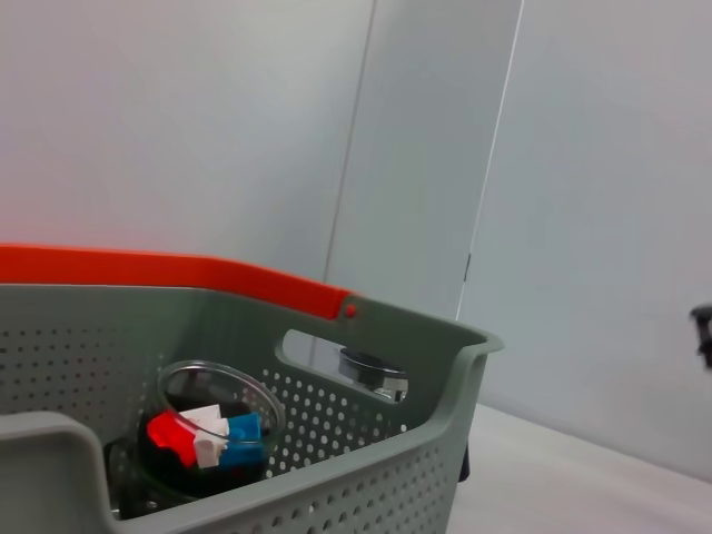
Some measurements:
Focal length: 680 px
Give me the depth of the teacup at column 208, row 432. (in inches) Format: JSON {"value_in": 13.4}
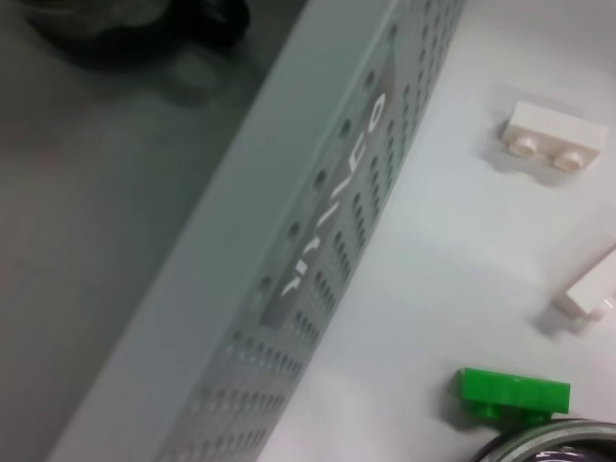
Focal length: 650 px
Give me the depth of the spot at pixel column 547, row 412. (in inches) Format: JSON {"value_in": 8.0}
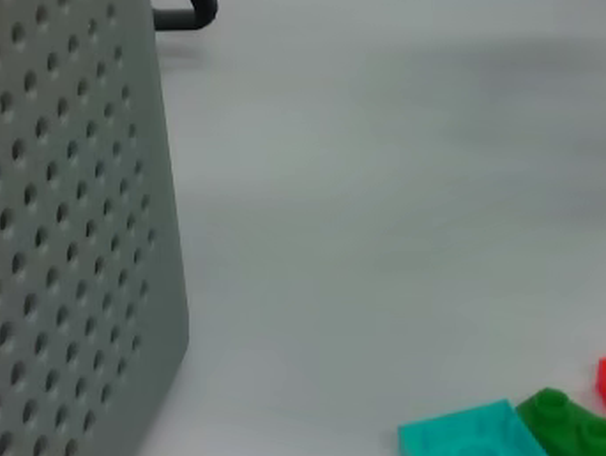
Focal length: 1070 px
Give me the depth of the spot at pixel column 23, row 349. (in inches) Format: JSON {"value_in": 8.7}
